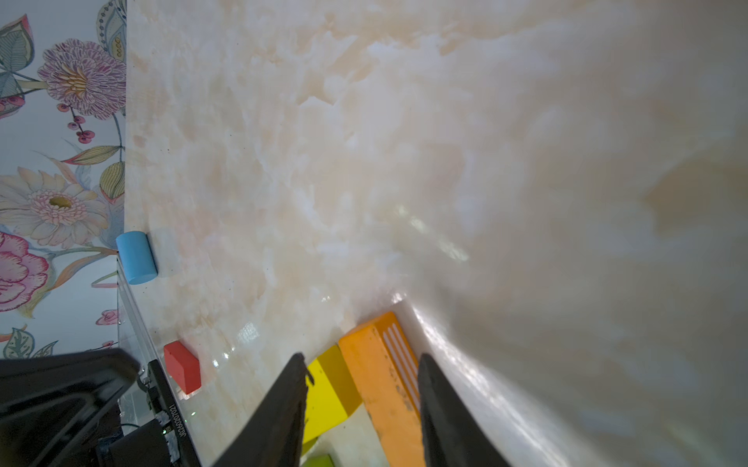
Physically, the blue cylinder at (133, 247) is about 62 mm in length.
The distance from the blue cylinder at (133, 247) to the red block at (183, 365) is 155 mm.
